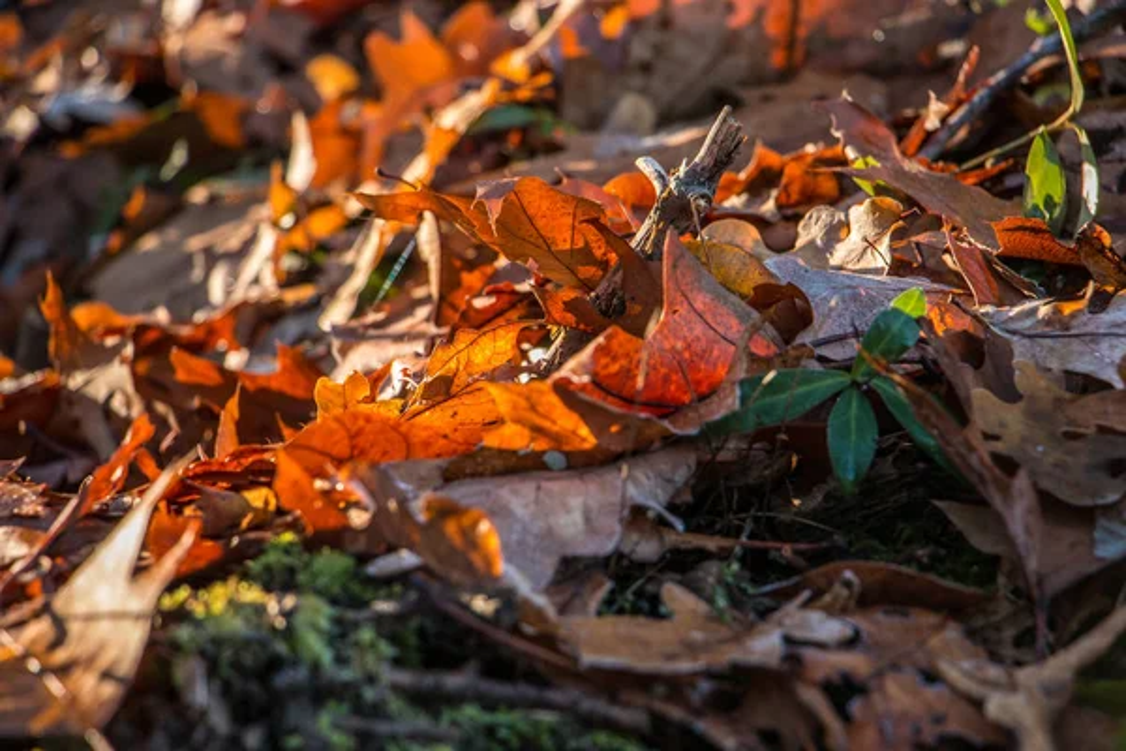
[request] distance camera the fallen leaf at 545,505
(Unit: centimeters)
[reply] 59.8cm
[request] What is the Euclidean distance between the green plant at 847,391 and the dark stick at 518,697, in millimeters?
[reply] 174mm
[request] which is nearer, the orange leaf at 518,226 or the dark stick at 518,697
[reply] the dark stick
